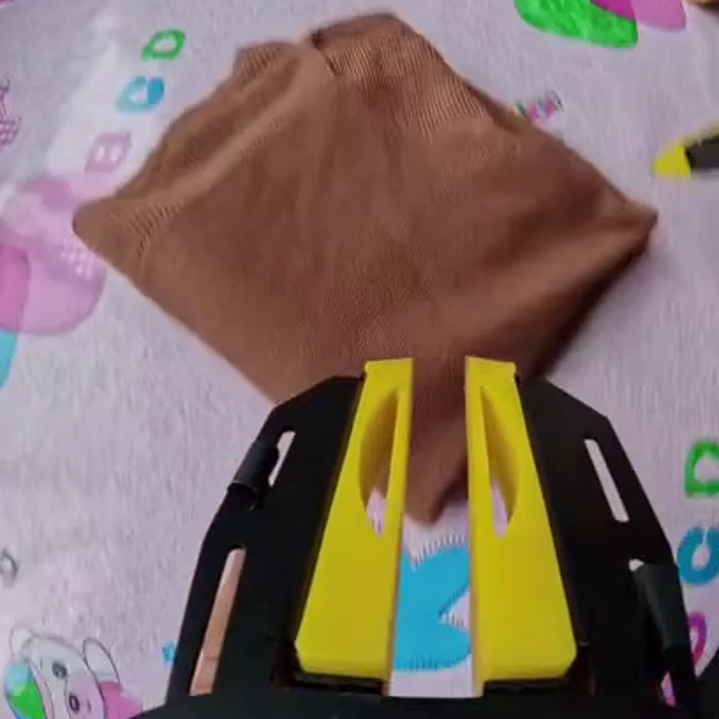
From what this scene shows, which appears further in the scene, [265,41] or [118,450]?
[265,41]

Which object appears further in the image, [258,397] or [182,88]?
[182,88]

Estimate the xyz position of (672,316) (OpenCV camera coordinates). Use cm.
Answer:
(20.8, -3.0, 28.9)

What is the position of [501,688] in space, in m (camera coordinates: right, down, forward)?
(0.019, 0.045, 0.057)

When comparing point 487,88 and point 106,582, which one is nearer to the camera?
point 106,582

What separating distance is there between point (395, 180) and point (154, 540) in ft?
0.846

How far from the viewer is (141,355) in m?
0.299

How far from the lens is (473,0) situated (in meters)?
0.357

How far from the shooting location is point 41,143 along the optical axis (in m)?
0.341

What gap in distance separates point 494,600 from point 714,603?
30.0 centimetres

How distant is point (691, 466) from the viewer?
266 mm

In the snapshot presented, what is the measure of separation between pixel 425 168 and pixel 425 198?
0.90 inches

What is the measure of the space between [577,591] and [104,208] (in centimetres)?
34.4

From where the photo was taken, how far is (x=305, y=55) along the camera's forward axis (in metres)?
0.316

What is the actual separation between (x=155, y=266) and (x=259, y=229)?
6.8 centimetres

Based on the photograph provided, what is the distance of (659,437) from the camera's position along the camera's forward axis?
0.272m

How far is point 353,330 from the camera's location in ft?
0.862

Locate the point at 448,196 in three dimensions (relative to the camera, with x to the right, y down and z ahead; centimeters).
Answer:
(5.0, -9.4, 27.5)

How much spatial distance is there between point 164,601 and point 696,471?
34.1cm

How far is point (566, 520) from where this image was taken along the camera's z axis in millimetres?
78

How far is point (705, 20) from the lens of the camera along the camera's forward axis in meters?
0.356
